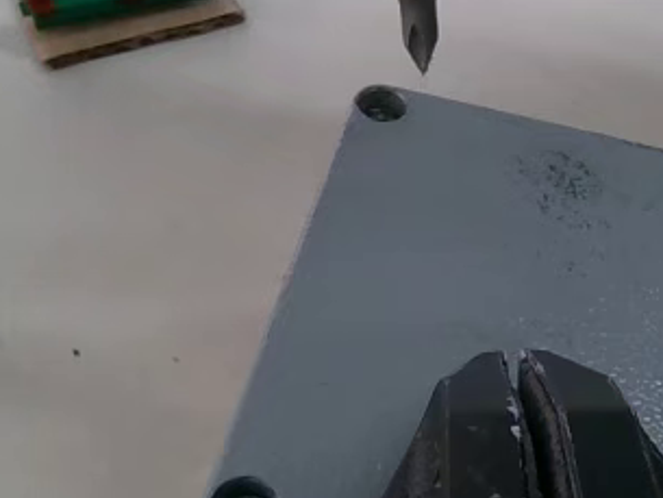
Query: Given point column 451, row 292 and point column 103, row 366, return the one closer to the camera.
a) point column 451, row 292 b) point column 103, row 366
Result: a)
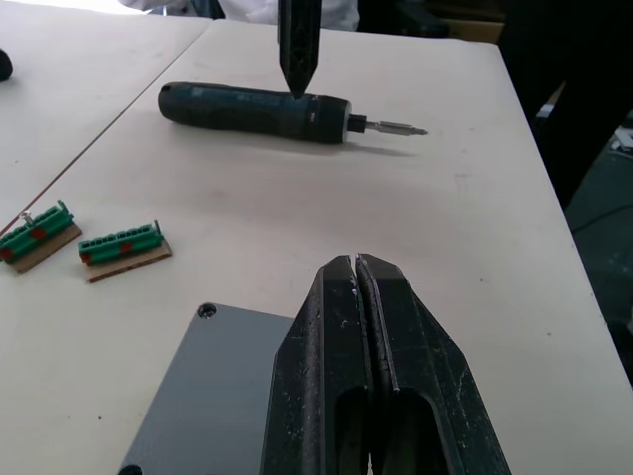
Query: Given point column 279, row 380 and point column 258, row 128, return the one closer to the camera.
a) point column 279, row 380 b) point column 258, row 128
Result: a)
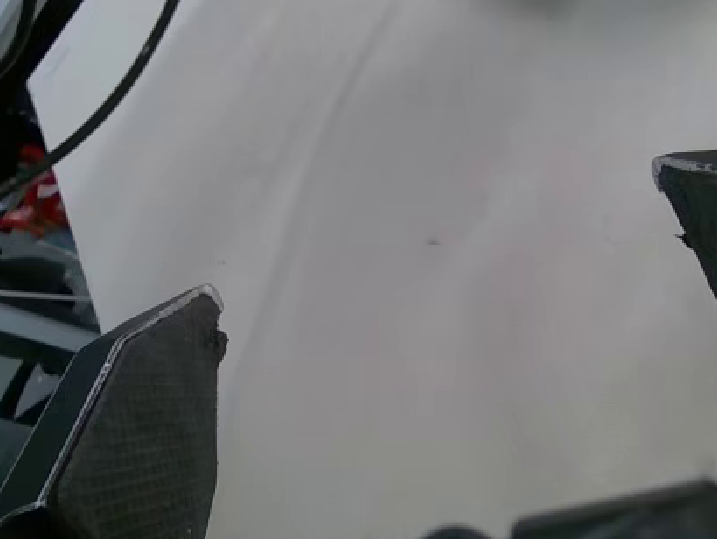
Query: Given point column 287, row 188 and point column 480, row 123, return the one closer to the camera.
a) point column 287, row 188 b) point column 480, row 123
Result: b)
